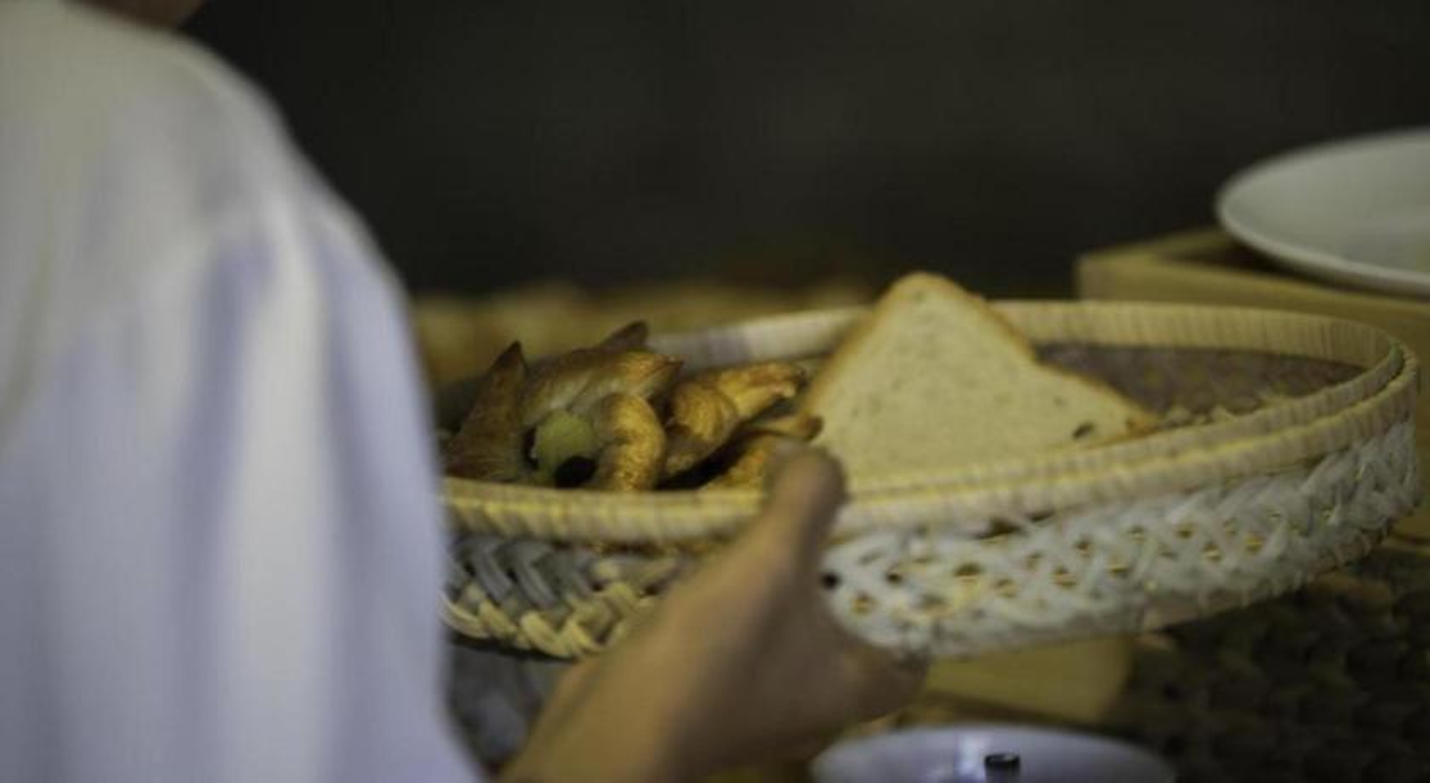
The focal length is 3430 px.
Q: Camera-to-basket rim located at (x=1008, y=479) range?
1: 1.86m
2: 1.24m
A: 2
